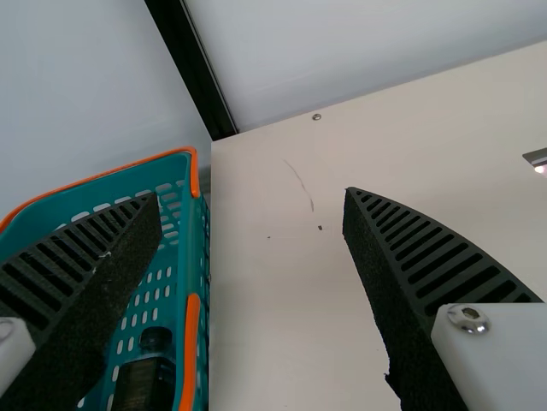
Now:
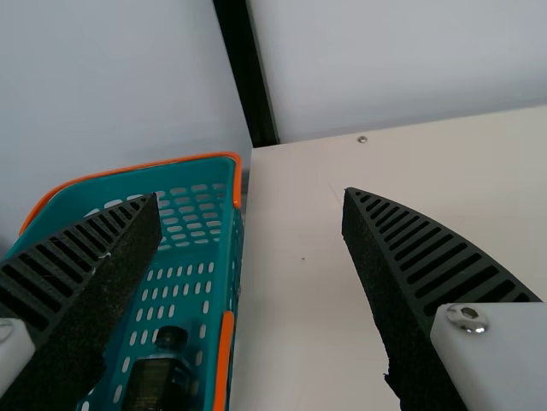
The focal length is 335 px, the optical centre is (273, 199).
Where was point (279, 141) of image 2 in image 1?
[237, 131]
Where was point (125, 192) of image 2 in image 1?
[87, 203]
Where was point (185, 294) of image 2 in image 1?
[167, 295]
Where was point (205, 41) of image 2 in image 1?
[147, 41]
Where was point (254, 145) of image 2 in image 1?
[213, 139]
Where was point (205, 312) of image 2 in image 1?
hidden
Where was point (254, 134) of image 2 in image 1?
[211, 128]
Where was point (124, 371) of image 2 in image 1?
[114, 379]
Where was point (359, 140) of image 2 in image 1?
[314, 118]
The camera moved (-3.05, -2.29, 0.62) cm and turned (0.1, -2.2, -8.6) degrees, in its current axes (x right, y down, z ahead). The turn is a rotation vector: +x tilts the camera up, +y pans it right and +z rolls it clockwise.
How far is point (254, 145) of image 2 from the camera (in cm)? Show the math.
Same point in image 1: (213, 139)
Lens distortion: small
With the camera's turn undone = (213, 139) rotated by (-0.1, 2.2, 8.6) degrees = (236, 133)
Shift in x = 236 - 254 = -18 px
Pixels from centre = 236 - 273 = -37 px
Depth = (focal length × move right - pixels from centre × move ahead) / shift = (335 × (-3.05) - (-37) × 0.62) / (-18) = (-1021.75 - (-22.94)) / (-18) = -998.81 / (-18) = 55.5 cm
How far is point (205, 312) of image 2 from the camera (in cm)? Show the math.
Same point in image 1: hidden, so can't triangulate
Depth ≈ 50.8 cm
